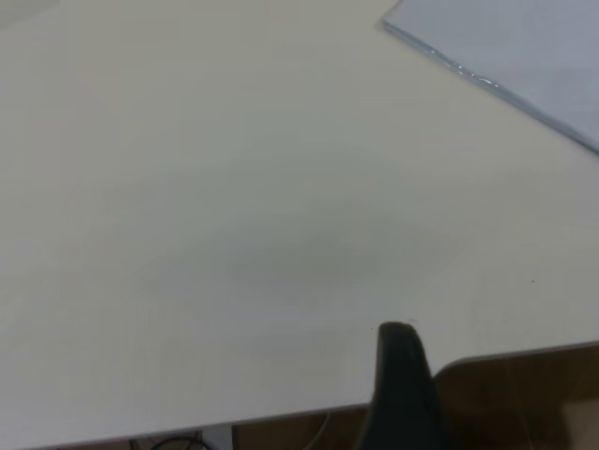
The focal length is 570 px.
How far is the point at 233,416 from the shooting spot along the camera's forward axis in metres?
0.46

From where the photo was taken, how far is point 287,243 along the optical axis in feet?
1.70

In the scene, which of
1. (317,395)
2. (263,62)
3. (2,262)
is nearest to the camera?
(317,395)

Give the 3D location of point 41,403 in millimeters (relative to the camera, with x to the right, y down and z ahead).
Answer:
(-213, 139, 468)

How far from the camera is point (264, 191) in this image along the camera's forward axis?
54.1 centimetres

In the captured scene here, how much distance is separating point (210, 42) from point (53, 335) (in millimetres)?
338

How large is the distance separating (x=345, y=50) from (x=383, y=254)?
0.24 metres

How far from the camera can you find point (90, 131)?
57.9 centimetres

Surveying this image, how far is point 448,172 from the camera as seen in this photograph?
539mm

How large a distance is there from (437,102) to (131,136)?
0.31 metres

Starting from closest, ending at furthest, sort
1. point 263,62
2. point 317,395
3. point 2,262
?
1. point 317,395
2. point 2,262
3. point 263,62

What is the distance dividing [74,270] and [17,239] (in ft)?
0.22

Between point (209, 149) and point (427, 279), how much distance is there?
24.4 centimetres

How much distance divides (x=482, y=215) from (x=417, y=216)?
0.187 feet

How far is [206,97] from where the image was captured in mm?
590

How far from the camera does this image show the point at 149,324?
1.612ft

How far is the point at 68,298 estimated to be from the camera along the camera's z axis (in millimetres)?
505

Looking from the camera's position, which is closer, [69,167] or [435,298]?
[435,298]

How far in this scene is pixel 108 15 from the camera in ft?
2.11

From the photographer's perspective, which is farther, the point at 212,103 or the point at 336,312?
the point at 212,103

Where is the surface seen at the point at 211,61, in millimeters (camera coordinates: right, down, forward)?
(-99, -181, 610)

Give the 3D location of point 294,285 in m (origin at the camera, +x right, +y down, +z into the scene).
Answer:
(-0.010, 0.047, 0.500)

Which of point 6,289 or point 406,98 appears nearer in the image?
point 6,289
